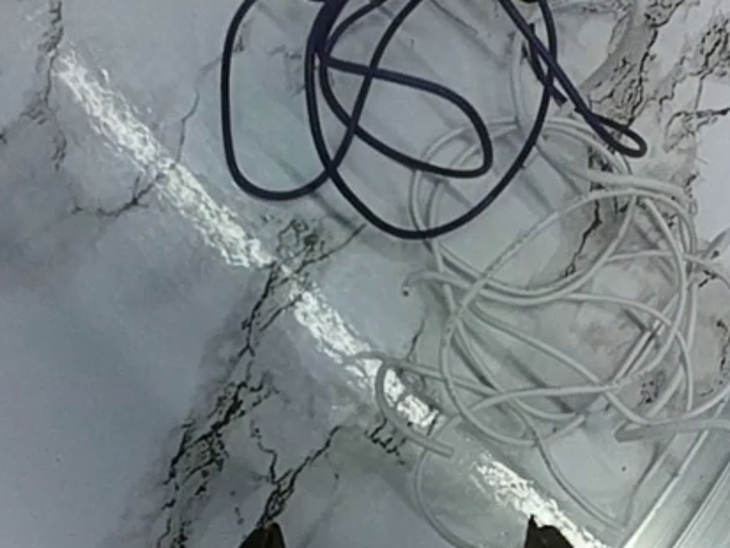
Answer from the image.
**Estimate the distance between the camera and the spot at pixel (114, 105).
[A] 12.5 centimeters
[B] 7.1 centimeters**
A

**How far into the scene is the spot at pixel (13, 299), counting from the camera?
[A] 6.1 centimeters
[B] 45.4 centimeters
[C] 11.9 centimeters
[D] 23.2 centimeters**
C

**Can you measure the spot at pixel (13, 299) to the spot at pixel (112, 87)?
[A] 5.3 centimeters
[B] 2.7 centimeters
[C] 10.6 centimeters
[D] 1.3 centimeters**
A

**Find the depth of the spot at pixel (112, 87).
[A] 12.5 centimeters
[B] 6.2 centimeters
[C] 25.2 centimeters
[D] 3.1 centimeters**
A

